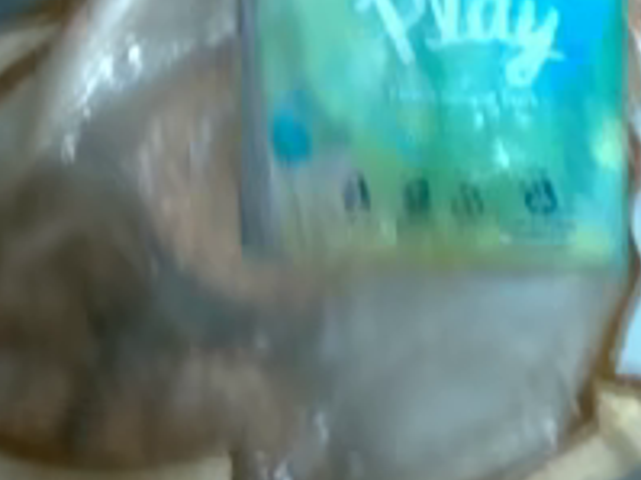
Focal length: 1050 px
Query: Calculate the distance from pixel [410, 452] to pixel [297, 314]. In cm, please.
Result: Straight line: 3.2 centimeters.
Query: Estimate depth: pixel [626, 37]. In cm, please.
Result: I'd estimate 14.4 centimeters.
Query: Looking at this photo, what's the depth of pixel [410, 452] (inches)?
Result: Its depth is about 7.2 inches.
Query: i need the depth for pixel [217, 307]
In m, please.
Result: The camera is 0.178 meters from pixel [217, 307].
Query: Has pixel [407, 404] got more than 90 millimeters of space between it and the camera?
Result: yes
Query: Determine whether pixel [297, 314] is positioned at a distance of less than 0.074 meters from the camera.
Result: no
